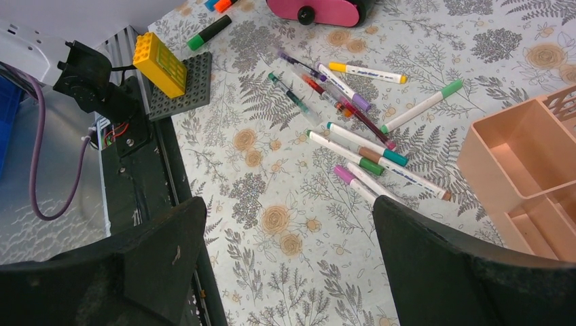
Do we move right or left to line up with the crosswise pens at pixel x=367, y=72?
A) left
B) right
Answer:
B)
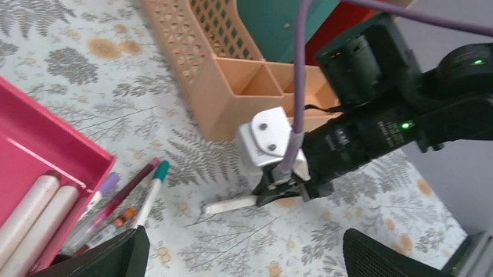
Do we move right or left to line up with the pink drawer at pixel x=16, y=131?
A) left
B) right
Answer:
A)
